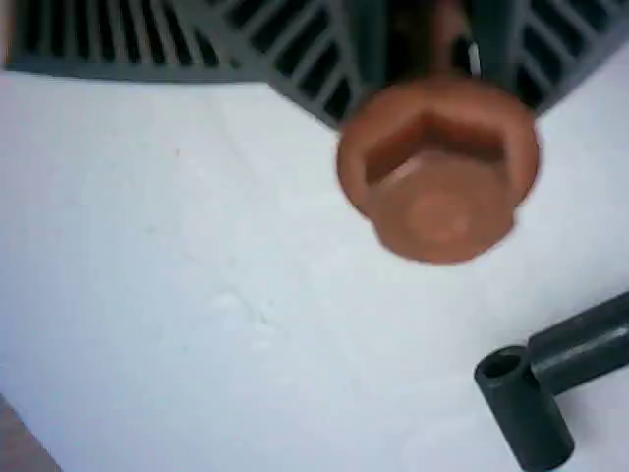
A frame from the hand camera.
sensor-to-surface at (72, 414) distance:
20 cm
